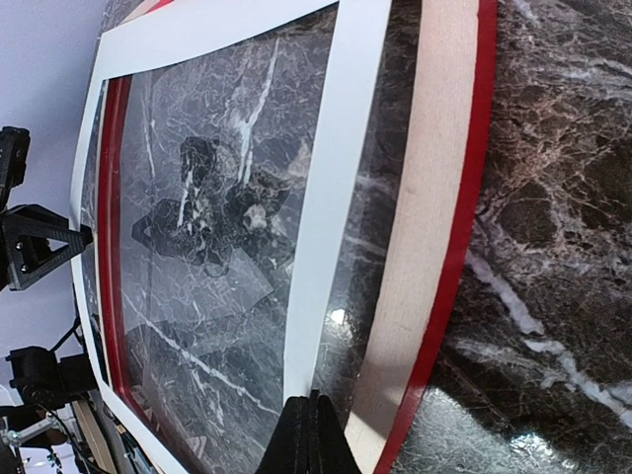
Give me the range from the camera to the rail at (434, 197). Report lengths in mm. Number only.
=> 88
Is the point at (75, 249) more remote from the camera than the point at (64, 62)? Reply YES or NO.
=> NO
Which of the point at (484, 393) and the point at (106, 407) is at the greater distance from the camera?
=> point at (106, 407)
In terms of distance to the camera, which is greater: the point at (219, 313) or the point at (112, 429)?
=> point at (112, 429)
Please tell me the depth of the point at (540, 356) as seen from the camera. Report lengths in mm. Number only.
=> 75
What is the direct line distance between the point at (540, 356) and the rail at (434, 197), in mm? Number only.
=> 55
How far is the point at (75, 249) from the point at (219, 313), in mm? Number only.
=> 183
